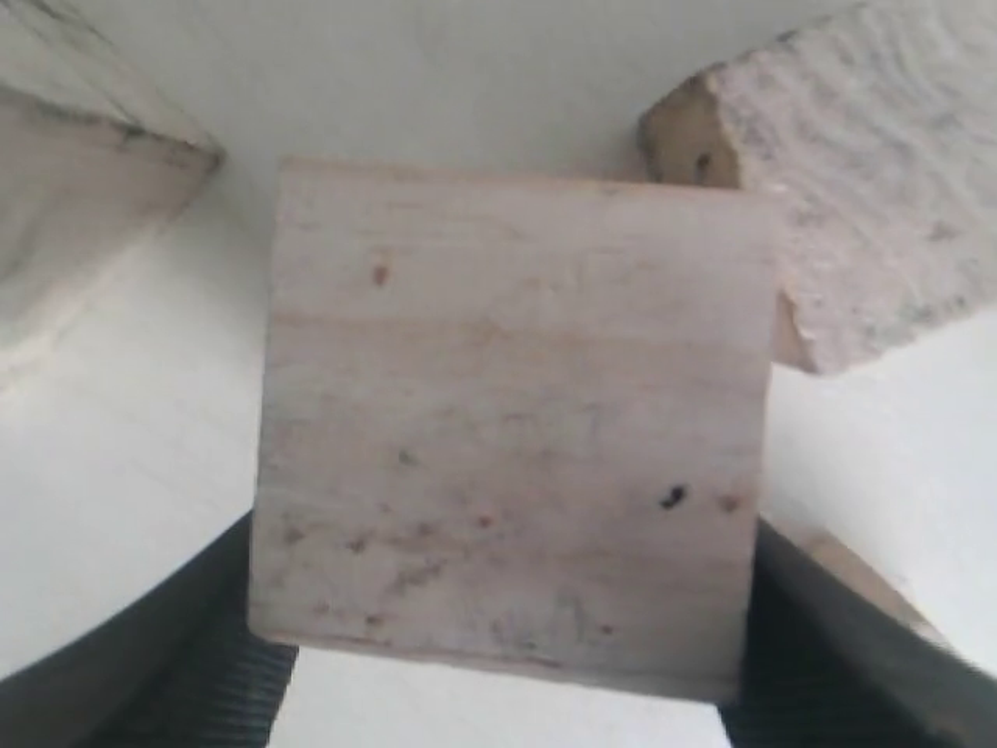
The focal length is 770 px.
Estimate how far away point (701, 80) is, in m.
0.112
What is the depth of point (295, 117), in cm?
15.8
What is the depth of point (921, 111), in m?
0.110
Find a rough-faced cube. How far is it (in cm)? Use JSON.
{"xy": [841, 173], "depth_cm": 11.1}
